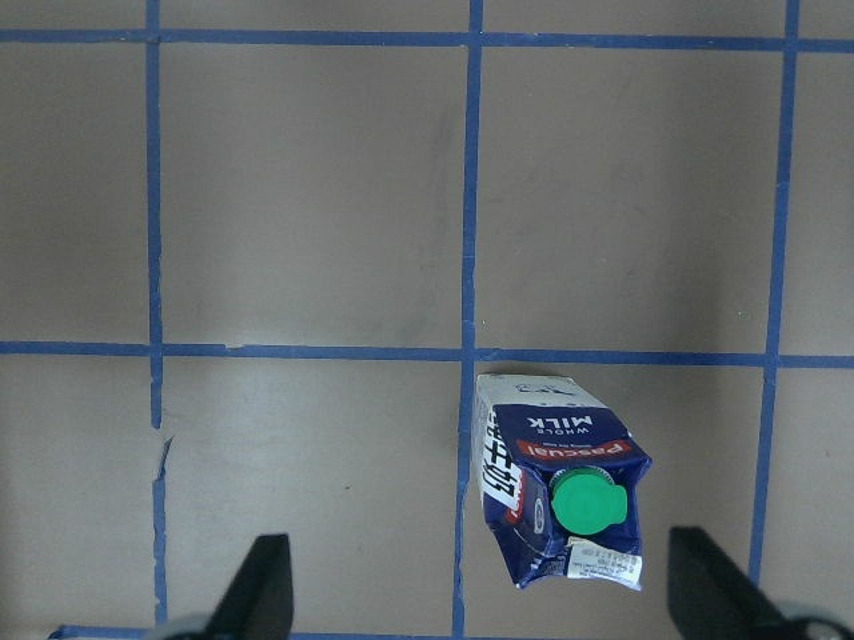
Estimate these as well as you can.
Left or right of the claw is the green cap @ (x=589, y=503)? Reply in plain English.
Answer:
The side of the gripper that the green cap @ (x=589, y=503) is on is the right.
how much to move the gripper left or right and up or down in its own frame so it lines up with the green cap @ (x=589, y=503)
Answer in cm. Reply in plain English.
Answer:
The alignment correction needed for the green cap @ (x=589, y=503) in the gripper frame is 6.4 cm to the right and 4.5 cm down.
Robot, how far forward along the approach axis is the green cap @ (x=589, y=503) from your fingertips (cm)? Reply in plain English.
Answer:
Depth-wise, along the approach, the green cap @ (x=589, y=503) lies in front of the fingers by 13.3 cm.
